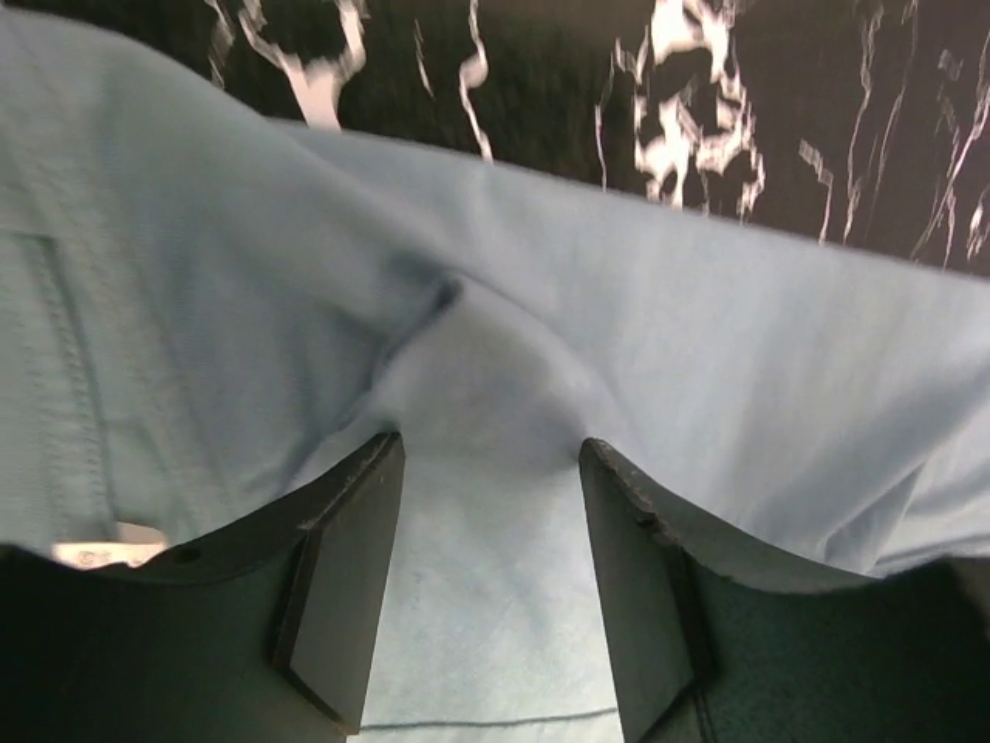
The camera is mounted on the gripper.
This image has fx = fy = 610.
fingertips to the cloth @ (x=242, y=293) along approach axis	0.8in
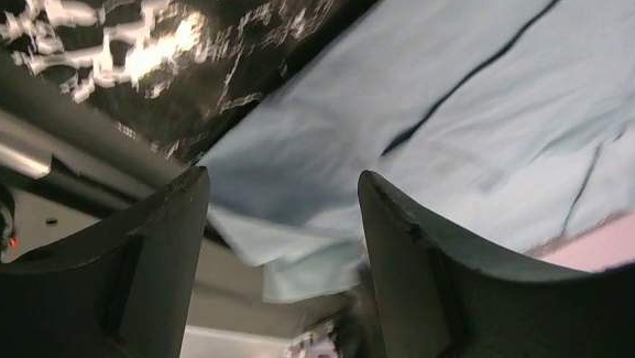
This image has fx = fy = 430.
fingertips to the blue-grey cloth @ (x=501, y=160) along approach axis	5.3in
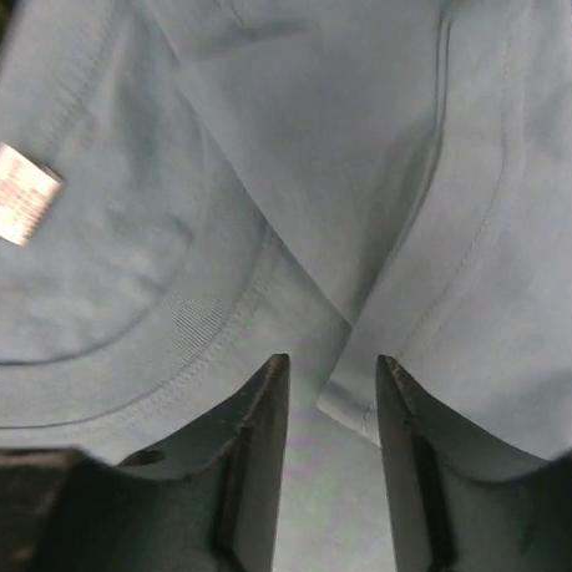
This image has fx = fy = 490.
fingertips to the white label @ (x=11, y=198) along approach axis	1.7in
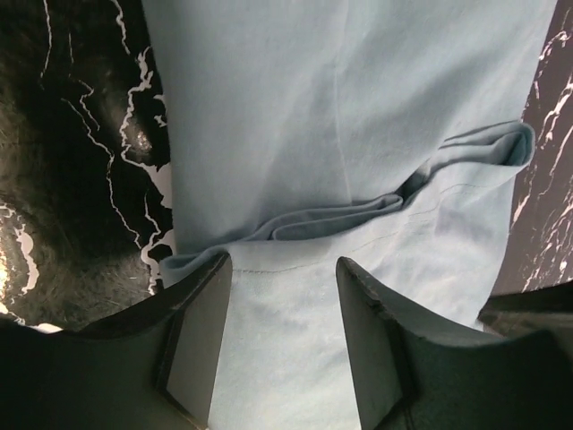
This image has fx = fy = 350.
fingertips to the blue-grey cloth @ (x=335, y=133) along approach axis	1.8in
